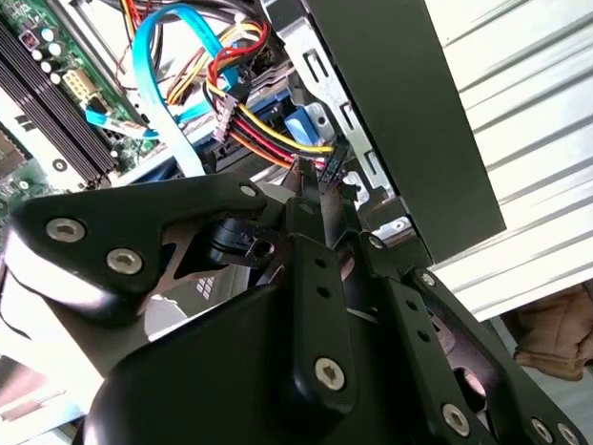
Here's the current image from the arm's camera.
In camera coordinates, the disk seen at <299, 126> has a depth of 6 inches.
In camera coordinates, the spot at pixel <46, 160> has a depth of 12 inches.
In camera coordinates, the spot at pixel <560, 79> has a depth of 12 inches.
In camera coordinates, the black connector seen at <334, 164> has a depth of 6 inches.
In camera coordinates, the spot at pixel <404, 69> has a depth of 5 inches.
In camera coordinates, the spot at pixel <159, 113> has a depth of 5 inches.
